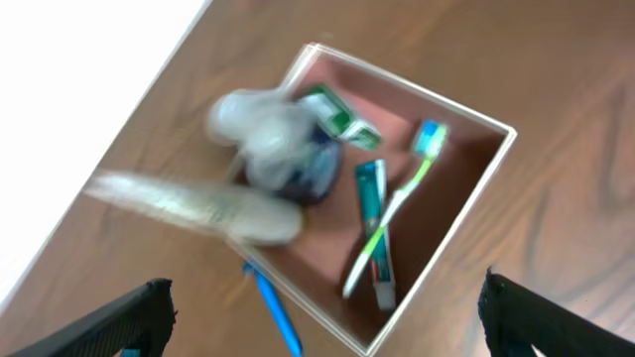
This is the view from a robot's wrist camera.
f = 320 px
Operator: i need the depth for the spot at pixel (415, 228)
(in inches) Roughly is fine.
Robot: 12 inches
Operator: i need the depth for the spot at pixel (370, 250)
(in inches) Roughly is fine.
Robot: 12 inches
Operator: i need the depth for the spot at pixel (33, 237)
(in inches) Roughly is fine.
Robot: 20 inches
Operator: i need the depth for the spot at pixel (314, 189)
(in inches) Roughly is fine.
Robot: 13 inches
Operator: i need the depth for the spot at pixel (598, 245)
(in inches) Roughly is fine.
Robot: 10 inches
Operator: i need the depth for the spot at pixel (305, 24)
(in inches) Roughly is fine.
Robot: 17 inches
